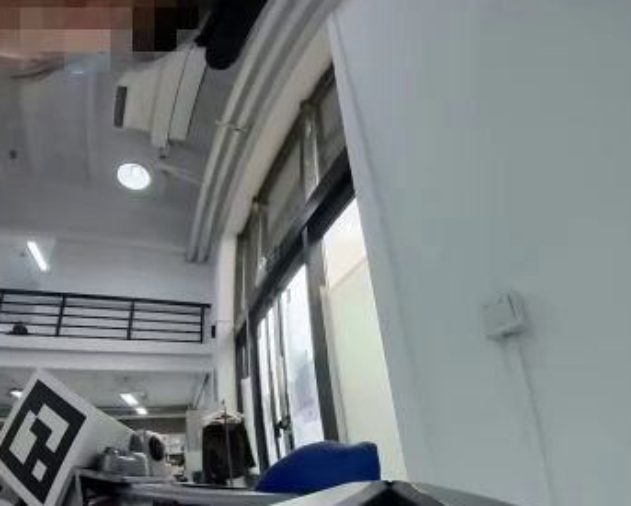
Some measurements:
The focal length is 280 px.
- pixel 602,264 observed depth: 0.32 m.
- pixel 203,291 camera depth: 5.38 m.
- pixel 184,370 range from camera: 4.48 m.
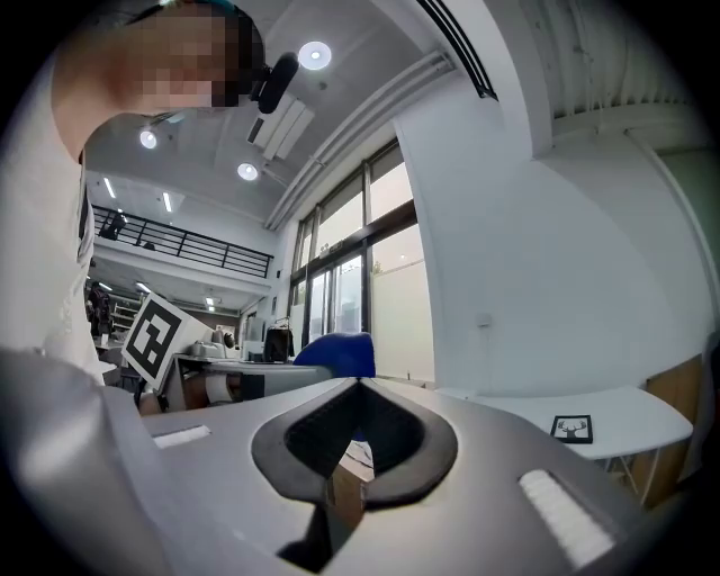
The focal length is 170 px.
- pixel 395,215 observed depth: 2.02 m.
- pixel 297,227 camera depth: 4.61 m.
- pixel 376,237 range from camera: 2.31 m.
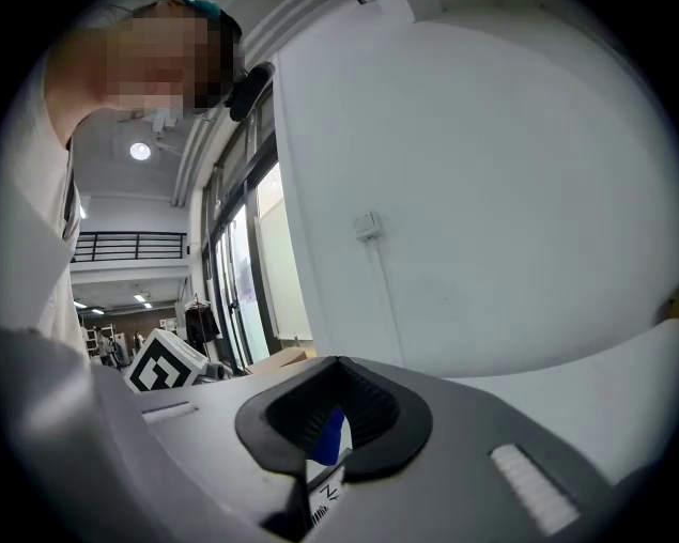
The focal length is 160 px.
- pixel 253,186 observed depth: 1.65 m.
- pixel 265,247 camera depth: 1.52 m.
- pixel 245,266 range from camera: 1.73 m.
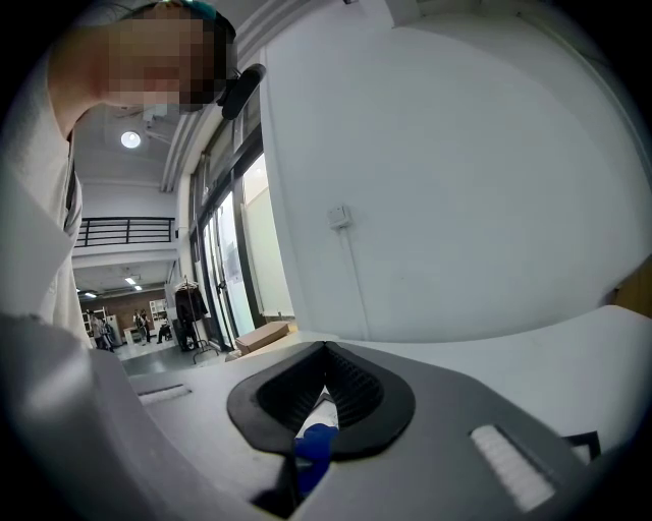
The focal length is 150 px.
- pixel 210,225 observed depth: 2.12 m.
- pixel 455,341 camera depth: 0.38 m.
- pixel 331,173 range from camera: 0.61 m.
